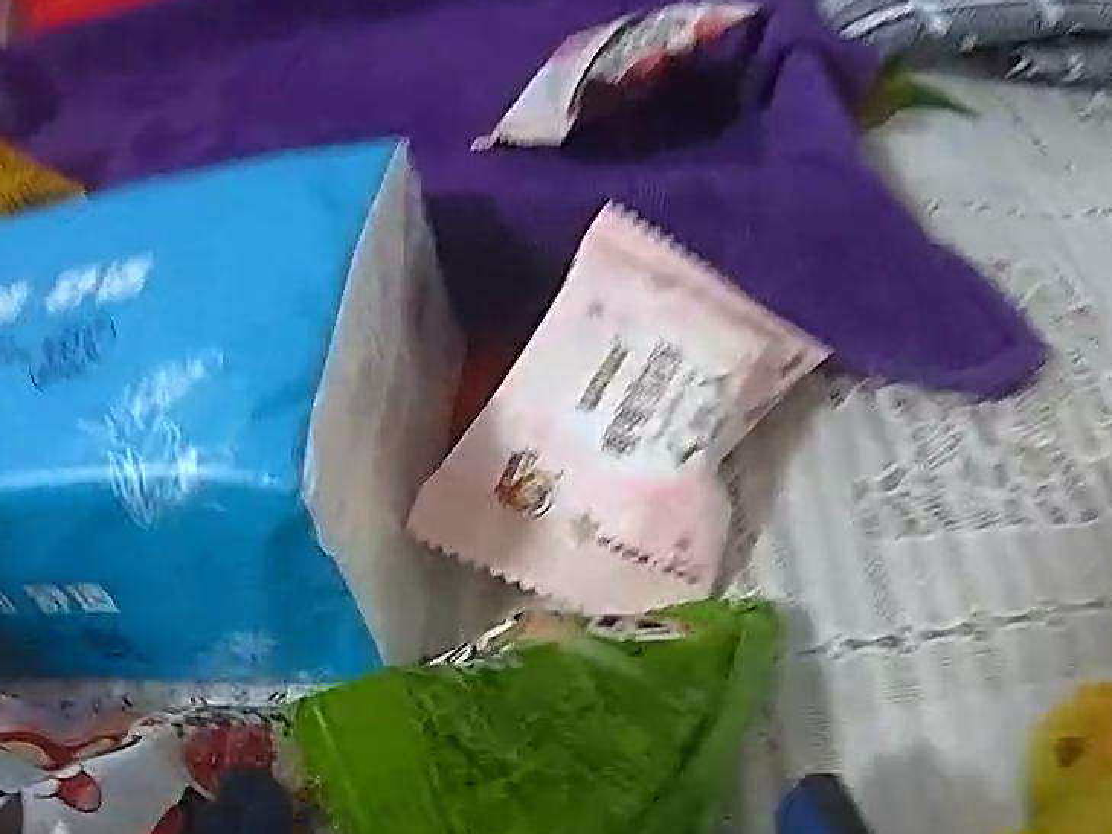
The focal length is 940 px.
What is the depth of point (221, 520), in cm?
12.8
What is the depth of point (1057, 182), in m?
0.222
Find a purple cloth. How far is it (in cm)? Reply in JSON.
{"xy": [406, 35], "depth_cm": 31.5}
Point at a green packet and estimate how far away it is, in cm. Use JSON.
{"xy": [525, 792], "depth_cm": 9.5}
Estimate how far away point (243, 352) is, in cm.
13.2
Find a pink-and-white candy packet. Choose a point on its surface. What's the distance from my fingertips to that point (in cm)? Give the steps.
Where the fingertips would meet: at (541, 806), depth ≈ 12.9 cm
Pink-and-white candy packet: at (584, 482), depth ≈ 15.7 cm
Forward = object depth − fingertip depth = 15.7 − 12.9 = 2.8 cm
Right of the fingertips ≈ 0.7 cm
Down from the fingertips ≈ -4.7 cm
Distance = √(forward² + right² + down²) = √(2.8² + 0.7² + (-4.7)²) = 5.5 cm
